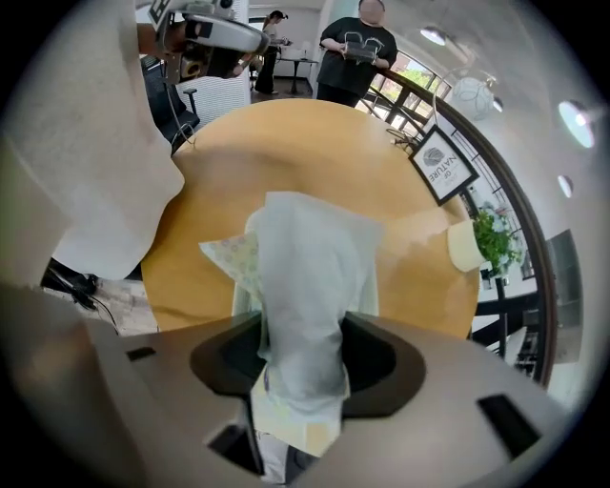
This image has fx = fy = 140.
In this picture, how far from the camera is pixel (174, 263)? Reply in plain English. 18.8 cm, roughly.
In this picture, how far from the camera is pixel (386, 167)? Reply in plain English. 34.0 cm, roughly.
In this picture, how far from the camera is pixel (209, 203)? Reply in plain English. 23.0 cm, roughly.
